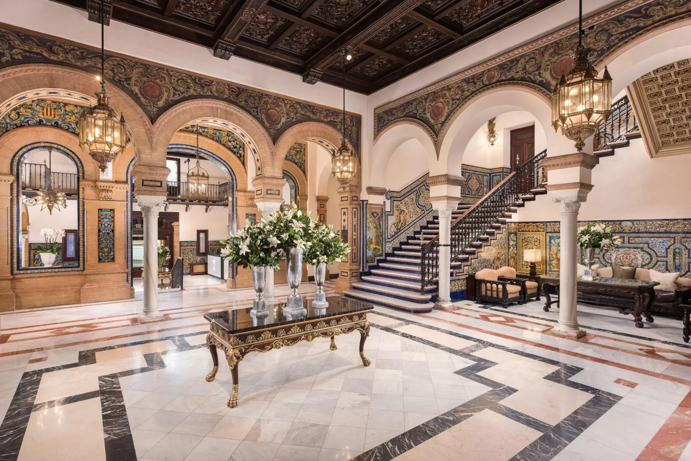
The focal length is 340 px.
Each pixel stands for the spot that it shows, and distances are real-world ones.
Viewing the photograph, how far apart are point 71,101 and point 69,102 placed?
5cm

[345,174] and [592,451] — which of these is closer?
[592,451]

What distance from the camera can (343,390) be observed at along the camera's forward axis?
138 inches

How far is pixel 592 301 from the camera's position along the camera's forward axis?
269 inches

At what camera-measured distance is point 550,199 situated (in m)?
9.20

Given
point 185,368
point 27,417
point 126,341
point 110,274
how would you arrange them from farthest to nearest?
point 110,274, point 126,341, point 185,368, point 27,417

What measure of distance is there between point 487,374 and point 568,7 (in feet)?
18.2

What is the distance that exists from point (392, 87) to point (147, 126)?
18.0 ft

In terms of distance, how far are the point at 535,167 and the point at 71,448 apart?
1154 cm

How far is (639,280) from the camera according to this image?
21.8 feet

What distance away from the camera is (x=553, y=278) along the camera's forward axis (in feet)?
22.1

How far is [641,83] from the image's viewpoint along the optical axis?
6703 mm

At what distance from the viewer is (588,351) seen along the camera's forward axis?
4.64 metres

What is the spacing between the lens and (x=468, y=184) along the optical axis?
38.1 feet

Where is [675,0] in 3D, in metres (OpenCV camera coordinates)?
(4.15, -2.89, 4.23)

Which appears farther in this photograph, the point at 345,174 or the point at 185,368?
the point at 345,174

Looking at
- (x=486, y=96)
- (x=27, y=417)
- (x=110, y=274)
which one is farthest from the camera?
(x=110, y=274)

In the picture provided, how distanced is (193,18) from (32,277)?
683cm

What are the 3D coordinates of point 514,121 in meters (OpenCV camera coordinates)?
(5.98, -3.83, 11.88)

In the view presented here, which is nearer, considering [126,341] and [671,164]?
[126,341]

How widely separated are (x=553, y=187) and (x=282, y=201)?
5.07 metres

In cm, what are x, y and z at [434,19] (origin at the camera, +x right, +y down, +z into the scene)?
(154, -365, 583)

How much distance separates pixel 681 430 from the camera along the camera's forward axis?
9.31 ft
